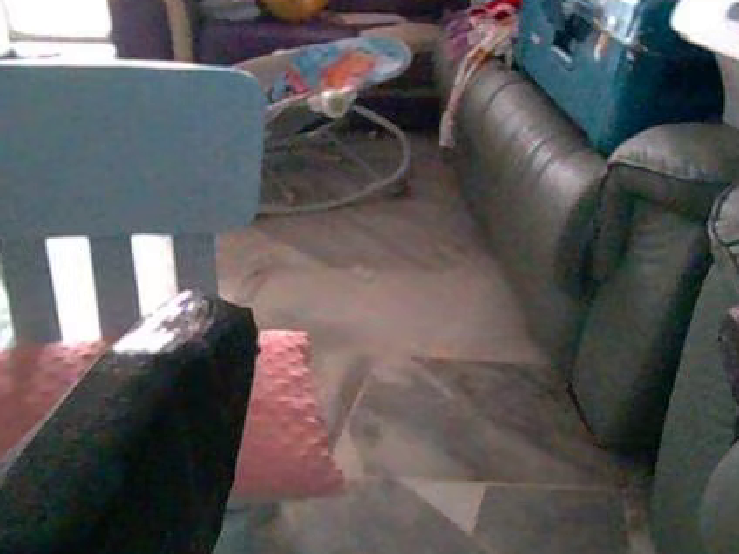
- Estimate the camera's range to pixel (77, 359). In mm, please. A rough figure will do. Answer in JSON.
- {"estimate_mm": 785}
- need distance pixel (635, 154) to pixel (729, 129)
In mm, please. A rough figure will do. Answer in JSON.
- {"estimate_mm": 127}
- Find the depth of pixel (558, 18). In mm, please. A rough figure will do. Answer in JSON.
- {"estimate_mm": 1278}
- 400mm: is pixel (729, 129) farther than that from the camera? Answer in JSON.
- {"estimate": true}
- depth of pixel (711, 201)
In mm, please. A rough figure will do. Answer in JSON.
- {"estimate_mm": 798}
- How far from the camera would you say pixel (708, 187) is, in mm? A rough figure will do. Answer in JSON.
- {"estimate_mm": 807}
- Say the depth of pixel (635, 154). In mm, please. A rough figure will do. Answer in JSON.
- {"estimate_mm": 917}
- What's the depth to pixel (635, 101), in mm? A rough figure will do. Answer in JSON.
- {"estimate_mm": 1023}
